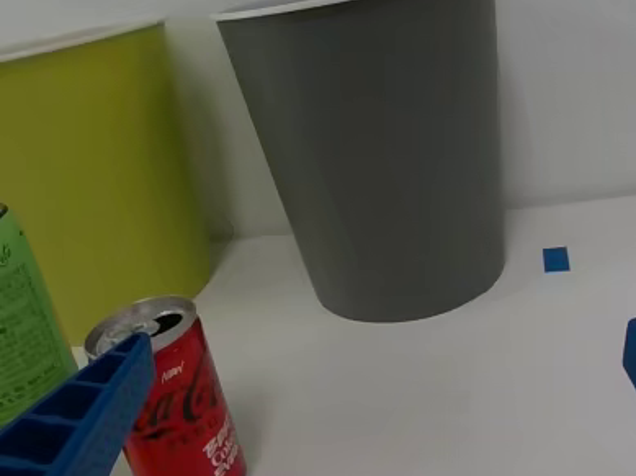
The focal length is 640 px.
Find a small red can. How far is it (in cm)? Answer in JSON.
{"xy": [187, 453], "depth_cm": 30.1}
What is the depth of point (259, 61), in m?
0.40
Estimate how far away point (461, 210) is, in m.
0.44
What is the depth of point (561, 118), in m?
0.58
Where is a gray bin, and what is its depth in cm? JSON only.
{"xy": [380, 133], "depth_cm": 40.3}
